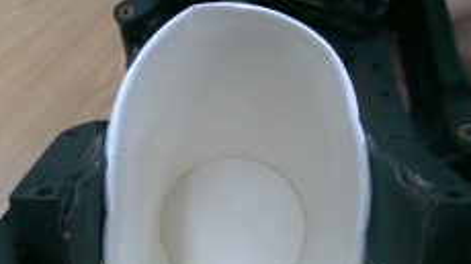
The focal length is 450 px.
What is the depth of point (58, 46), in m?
0.355
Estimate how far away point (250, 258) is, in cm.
12.7
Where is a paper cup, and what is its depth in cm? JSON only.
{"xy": [238, 172], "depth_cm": 13.8}
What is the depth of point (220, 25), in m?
0.106
